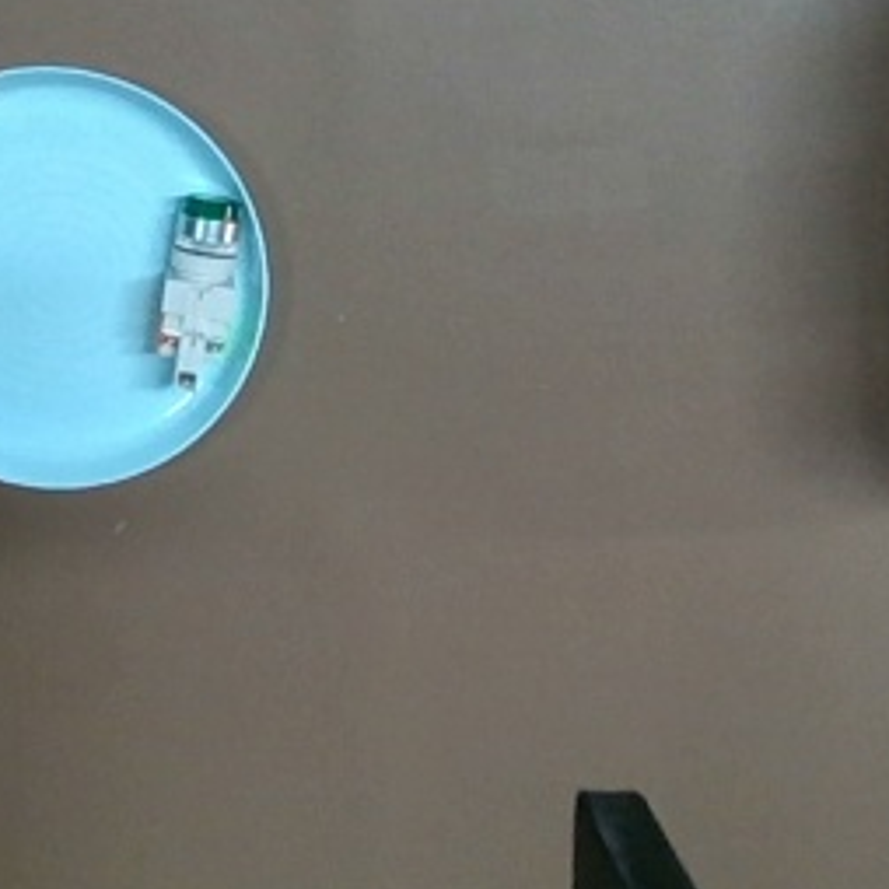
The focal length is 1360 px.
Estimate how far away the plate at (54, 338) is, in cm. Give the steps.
Actual size ≈ 18.4 cm
Endpoints: (54, 68), (54, 488)
Size in pixels = 488 − 68 = 420 px
Distance from the camera = focal length × actual size / size in pixels = 1360 × 18.4 / 420 = 59.6 cm
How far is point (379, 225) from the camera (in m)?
0.598
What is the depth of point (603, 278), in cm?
60.4
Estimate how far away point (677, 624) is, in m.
0.641
